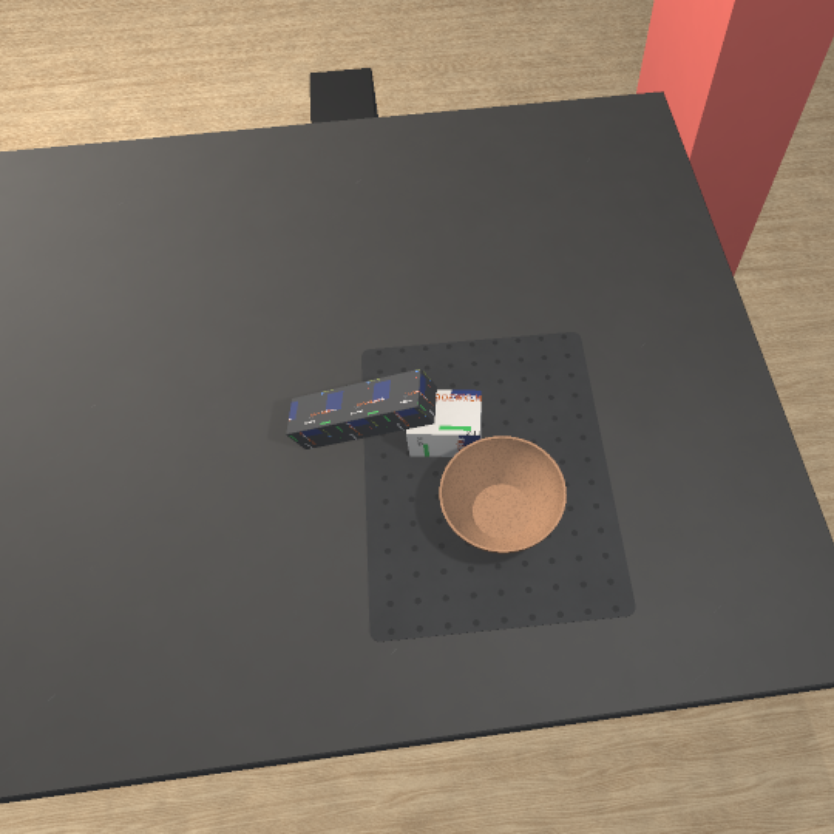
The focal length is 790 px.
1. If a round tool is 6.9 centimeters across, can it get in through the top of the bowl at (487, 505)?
Yes
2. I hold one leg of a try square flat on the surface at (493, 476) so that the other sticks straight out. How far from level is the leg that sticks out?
45°
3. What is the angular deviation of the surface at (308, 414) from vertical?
66°
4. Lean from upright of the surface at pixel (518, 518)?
90°
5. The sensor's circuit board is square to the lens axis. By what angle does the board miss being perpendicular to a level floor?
59°
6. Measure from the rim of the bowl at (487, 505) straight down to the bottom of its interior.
5.3 centimeters
